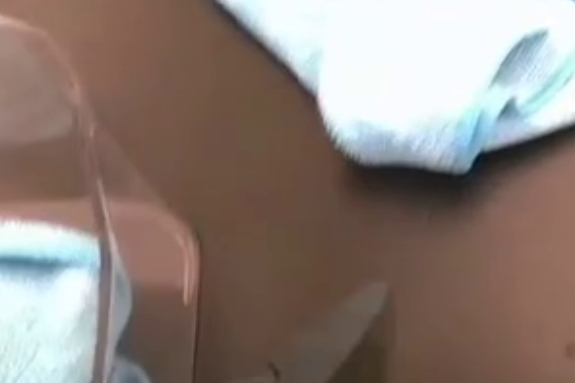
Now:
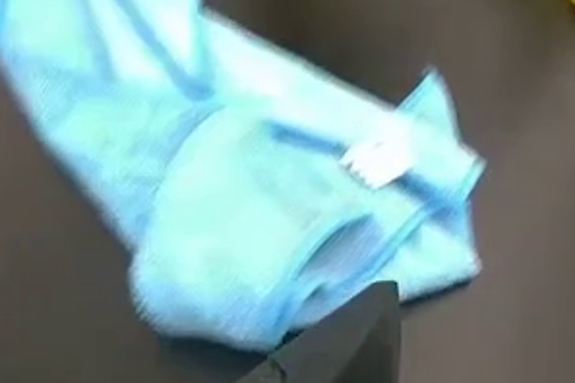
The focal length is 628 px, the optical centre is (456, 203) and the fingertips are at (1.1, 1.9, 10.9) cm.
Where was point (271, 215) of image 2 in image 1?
[446, 35]
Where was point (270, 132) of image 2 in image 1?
out of view
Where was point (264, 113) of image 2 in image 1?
out of view
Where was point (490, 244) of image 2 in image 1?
out of view
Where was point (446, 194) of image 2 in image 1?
out of view
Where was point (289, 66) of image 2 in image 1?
out of view
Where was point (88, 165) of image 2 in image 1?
[253, 6]
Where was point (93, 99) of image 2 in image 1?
out of view
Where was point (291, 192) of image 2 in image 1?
[462, 10]
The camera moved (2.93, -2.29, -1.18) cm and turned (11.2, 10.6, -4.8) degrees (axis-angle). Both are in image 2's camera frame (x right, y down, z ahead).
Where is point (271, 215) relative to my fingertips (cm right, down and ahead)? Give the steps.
Same point in image 1: (446, 35)
Lens distortion: small
Without the rotation = (446, 35) rotated by (-11.2, -10.6, 4.8) degrees = (339, 155)
Parallax in x = 339 - 271 = 68 px
Pixels from centre = 339 - 456 = -117 px
Depth = (focal length × move right - pixels from centre × move ahead) / parallax = (628 × 2.93 - (-117) × (-1.18)) / 68 = (1840.04 - 138.06) / 68 = 1701.98 / 68 = 25.0 cm
Right of the camera = (x - centre x) × depth / focal length = (271 - 456) × 25.0 / 628 = -7.4 cm
Down from the camera = (y - centre y) × depth / focal length = (215 - 203) × 25.0 / 628 = 0.5 cm
From the fingertips = (right, down, depth) - fingertips = (-7.4, 0.5, 25.0) - (1.1, 1.9, 10.9) = (-8.5, -1.4, 14.1) cm
Between the fingers? no
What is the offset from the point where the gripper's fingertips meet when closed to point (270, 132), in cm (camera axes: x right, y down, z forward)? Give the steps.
Same point in image 1: out of view, so can't triangulate
Depth ≈ 27.9 cm
Right of the camera = (x - centre x) × depth / focal length = (270 - 456) × 27.9 / 628 = -8.3 cm
Down from the camera = (y - centre y) × depth / focal length = (132 - 203) × 27.9 / 628 = -3.2 cm
From the fingertips = (right, down, depth) - fingertips = (-8.3, -3.2, 27.9) - (1.1, 1.9, 10.9) = (-9.4, -5.1, 17.0) cm
Between the fingers? no
